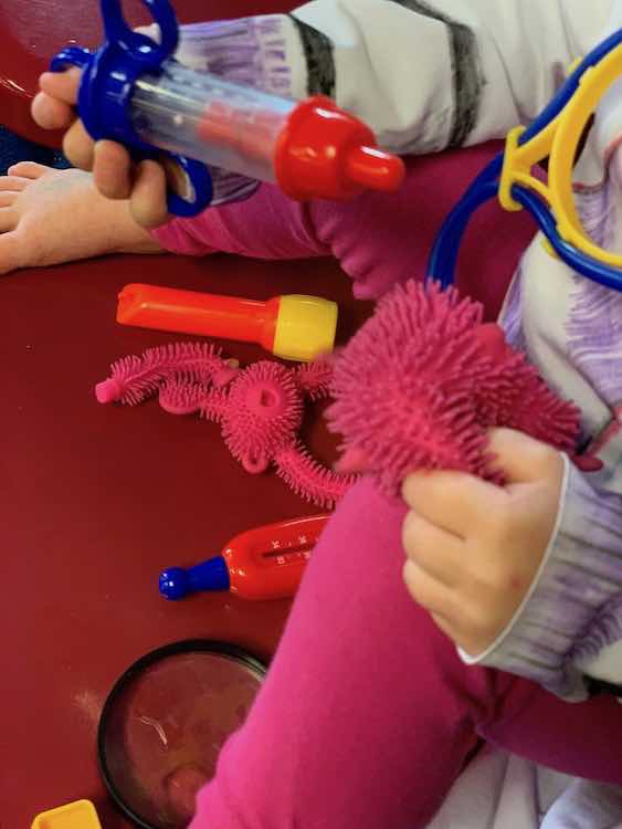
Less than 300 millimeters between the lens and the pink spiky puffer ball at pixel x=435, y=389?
no
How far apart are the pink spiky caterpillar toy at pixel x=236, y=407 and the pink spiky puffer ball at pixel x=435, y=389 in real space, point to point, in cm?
29.9 centimeters
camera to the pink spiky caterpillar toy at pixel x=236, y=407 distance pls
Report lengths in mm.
901 millimeters
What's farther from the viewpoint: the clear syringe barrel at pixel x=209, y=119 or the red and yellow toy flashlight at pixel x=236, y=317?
the red and yellow toy flashlight
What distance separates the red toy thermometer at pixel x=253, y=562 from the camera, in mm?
866 millimeters
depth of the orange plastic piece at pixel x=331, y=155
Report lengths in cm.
59.3 centimeters
